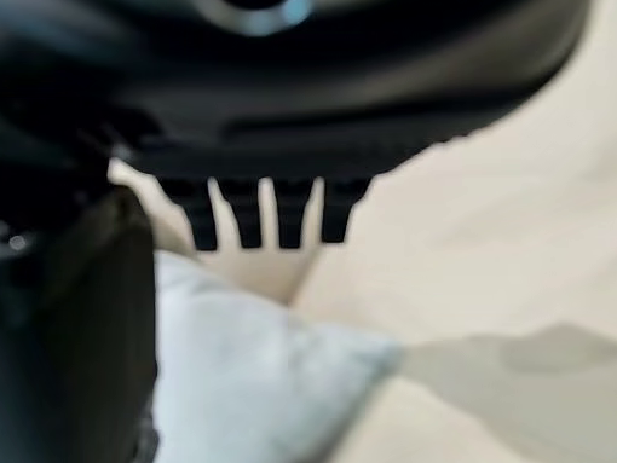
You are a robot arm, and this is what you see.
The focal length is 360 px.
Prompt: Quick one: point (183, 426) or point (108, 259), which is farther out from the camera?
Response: point (183, 426)

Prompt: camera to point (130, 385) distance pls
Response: ~8.6 centimetres

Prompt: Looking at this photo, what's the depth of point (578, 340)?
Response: ~19.5 centimetres

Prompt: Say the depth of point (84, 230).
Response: ~6.5 centimetres

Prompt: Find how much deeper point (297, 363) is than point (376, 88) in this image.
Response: ~22.6 centimetres

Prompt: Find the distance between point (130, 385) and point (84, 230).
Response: ~4.4 centimetres

